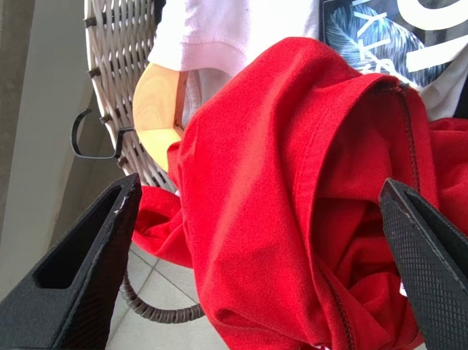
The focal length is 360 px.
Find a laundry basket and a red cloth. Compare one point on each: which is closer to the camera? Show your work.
Laundry basket: pixel (120, 20), depth ~ 28.8 cm
Red cloth: pixel (310, 129), depth ~ 17.7 cm
Depths: 17.7 < 28.8
Answer: red cloth
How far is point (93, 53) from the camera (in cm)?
28.3
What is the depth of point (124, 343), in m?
1.12
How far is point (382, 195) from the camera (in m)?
0.12
